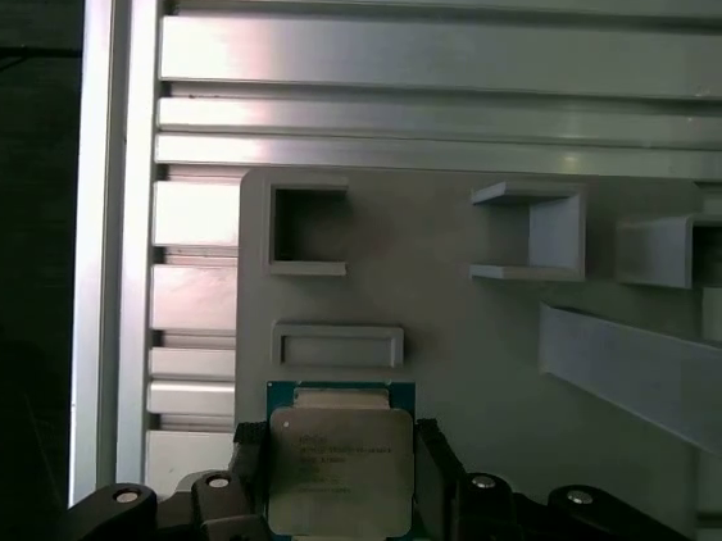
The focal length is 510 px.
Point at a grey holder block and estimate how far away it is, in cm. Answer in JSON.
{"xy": [675, 250], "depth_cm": 20.2}
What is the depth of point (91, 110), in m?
0.243
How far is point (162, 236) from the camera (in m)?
0.244
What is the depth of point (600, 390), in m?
0.192
